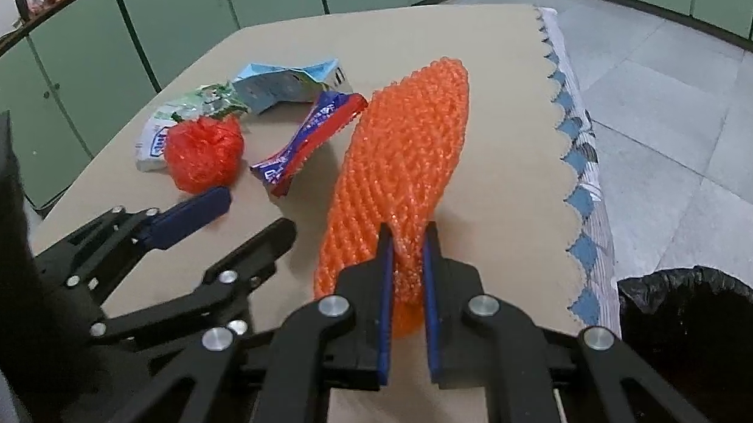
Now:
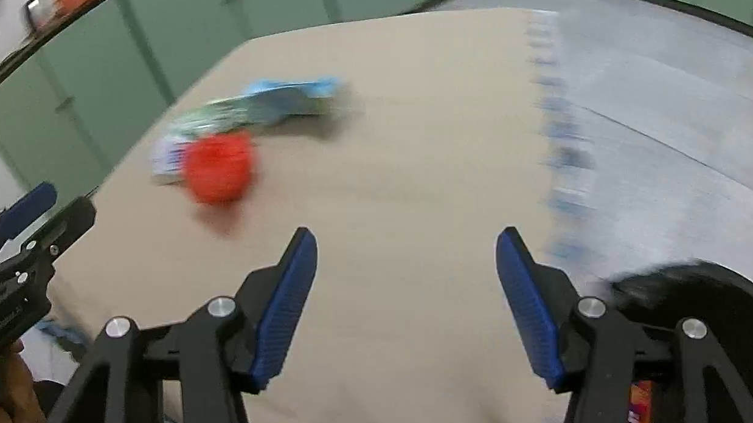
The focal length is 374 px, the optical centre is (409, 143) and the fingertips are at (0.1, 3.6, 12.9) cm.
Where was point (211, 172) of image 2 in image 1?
[195, 158]
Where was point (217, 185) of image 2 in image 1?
[200, 171]
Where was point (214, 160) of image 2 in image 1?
[199, 145]
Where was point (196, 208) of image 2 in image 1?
[177, 196]
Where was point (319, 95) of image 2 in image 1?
[314, 81]
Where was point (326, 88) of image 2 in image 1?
[322, 73]
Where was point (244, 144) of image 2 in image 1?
[231, 129]
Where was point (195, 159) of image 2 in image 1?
[178, 144]
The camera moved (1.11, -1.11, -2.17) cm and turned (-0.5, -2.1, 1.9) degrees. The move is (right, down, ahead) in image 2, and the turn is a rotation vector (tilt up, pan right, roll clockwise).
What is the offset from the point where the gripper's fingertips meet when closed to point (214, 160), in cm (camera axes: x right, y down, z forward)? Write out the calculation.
In image 1: (199, 145)
Lens distortion: too large to triangulate
Depth ~ 28.1 cm
Right of the camera ~ -16.3 cm
Down from the camera ~ 1.5 cm
Offset = (right, down, depth) - fingertips = (-16.3, 1.5, 28.1) - (0.1, 3.6, 12.9) = (-16.4, -2.1, 15.2) cm
Between the fingers? no
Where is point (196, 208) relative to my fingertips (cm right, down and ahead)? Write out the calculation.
In image 1: (177, 196)
Lens distortion: too large to triangulate
Depth ~ 30.6 cm
Right of the camera ~ -20.0 cm
Down from the camera ~ 6.1 cm
Offset = (right, down, depth) - fingertips = (-20.0, 6.1, 30.6) - (0.1, 3.6, 12.9) = (-20.1, 2.5, 17.7) cm
Between the fingers? no
